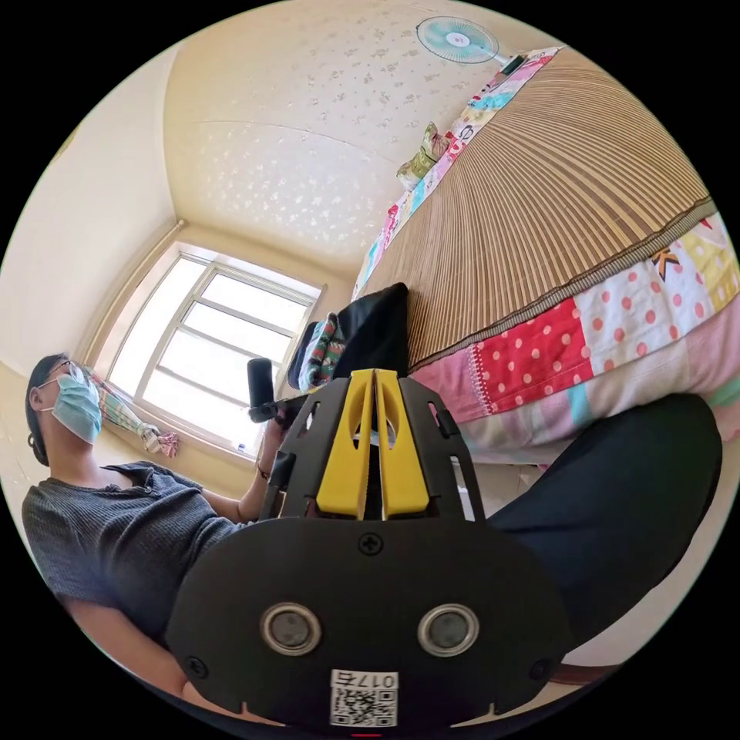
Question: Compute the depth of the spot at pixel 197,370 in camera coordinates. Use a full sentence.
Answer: In camera coordinates, the spot at pixel 197,370 has a depth of 175.8 centimetres.

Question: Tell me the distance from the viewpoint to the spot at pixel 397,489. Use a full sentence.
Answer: Looking through the camera, the spot at pixel 397,489 is about 6.3 centimetres away.

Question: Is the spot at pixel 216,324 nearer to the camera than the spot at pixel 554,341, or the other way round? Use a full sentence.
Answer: Comparing how far the spot at pixel 554,341 and the spot at pixel 216,324 are from the camera, the nearer is the spot at pixel 554,341.

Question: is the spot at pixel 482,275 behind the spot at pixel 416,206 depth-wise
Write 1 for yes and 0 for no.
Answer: 0

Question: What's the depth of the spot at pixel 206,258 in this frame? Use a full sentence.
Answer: Seen from the camera, the spot at pixel 206,258 lies at a depth of 194.5 centimetres.

